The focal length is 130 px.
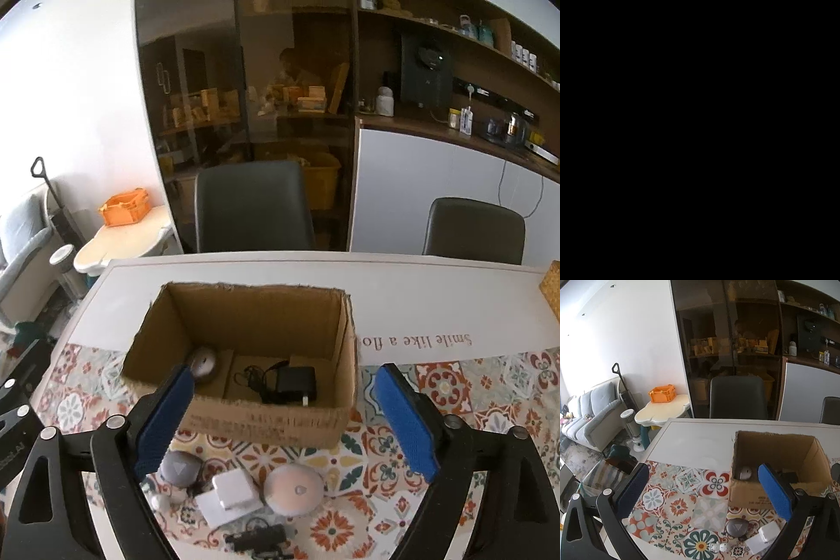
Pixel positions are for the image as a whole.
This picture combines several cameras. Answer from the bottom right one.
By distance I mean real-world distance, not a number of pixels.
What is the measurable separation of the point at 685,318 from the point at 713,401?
2.518 ft

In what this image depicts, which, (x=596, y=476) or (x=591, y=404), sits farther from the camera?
(x=591, y=404)

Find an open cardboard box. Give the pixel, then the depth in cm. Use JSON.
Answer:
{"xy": [750, 498], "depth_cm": 23.1}

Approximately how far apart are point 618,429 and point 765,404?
6.547 ft

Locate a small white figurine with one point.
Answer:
[716, 547]

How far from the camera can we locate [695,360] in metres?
1.107

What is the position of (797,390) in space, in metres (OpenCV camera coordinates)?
(0.772, -0.250, 0.821)

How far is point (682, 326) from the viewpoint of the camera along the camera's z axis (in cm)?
91.9

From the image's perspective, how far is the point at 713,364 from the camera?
1088mm

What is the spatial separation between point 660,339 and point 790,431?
1590 millimetres

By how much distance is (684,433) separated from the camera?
602 mm

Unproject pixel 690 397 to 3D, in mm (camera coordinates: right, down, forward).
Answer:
(-94, -224, 1278)

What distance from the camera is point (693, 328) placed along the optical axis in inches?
36.43

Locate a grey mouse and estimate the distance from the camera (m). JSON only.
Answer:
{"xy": [745, 473], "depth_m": 0.342}

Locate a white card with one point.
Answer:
(768, 534)

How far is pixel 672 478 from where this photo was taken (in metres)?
0.407

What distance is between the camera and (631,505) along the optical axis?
6.7cm

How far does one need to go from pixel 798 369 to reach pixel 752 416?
0.540m

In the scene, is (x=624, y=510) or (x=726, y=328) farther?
(x=726, y=328)

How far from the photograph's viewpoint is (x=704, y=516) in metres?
0.286
